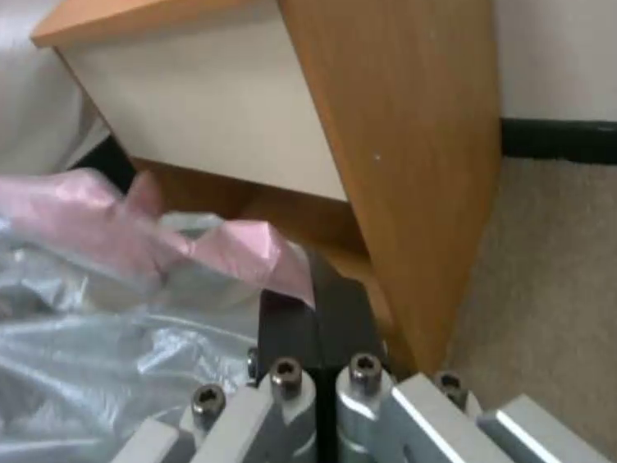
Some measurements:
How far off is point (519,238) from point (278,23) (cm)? 45.4
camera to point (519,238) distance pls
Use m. 0.562
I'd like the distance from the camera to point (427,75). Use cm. 40.6
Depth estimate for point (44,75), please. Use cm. 50.0
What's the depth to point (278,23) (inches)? 9.4
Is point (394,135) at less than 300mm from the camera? nope
